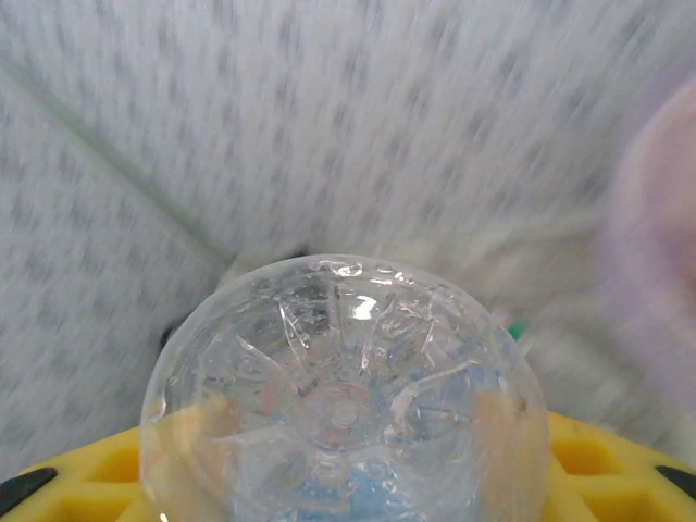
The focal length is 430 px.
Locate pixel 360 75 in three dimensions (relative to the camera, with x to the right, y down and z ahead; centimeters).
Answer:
(1.4, -23.3, 53.1)

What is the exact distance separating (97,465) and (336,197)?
0.685 m

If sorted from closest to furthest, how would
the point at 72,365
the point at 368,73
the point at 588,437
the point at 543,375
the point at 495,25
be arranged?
the point at 588,437 → the point at 495,25 → the point at 543,375 → the point at 368,73 → the point at 72,365

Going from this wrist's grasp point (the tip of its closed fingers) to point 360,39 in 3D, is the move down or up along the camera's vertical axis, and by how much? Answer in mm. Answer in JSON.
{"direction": "up", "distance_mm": 295}

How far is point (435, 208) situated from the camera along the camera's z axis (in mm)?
681

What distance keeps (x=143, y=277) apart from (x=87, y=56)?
412mm

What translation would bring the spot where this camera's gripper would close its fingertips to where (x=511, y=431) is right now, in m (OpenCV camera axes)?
(0.027, -0.006, -0.019)

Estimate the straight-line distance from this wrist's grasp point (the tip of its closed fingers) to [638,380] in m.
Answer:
0.455

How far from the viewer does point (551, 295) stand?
1.758 ft

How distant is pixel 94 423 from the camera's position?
764 mm

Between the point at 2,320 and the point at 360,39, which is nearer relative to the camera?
the point at 360,39

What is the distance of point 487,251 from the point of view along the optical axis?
630 mm

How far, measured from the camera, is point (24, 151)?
70.6 centimetres

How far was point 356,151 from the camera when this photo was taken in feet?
2.084

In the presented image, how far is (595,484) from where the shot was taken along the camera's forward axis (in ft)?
0.191

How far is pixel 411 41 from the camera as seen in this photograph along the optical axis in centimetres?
47.8

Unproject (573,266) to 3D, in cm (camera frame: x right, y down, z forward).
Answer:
(28.9, 0.7, 54.5)

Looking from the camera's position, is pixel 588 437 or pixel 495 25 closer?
pixel 588 437

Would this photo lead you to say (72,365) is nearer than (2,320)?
No

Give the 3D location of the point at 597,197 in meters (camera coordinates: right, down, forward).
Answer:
(0.336, -0.087, 0.570)

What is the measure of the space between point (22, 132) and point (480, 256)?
776mm

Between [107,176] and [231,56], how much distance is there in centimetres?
41.6

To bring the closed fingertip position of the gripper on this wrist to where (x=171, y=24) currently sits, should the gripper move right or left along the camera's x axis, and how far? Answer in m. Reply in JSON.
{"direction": "left", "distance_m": 0.234}

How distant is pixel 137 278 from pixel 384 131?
1.917ft

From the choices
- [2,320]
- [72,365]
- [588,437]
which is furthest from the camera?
[72,365]

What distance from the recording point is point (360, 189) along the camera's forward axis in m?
0.701
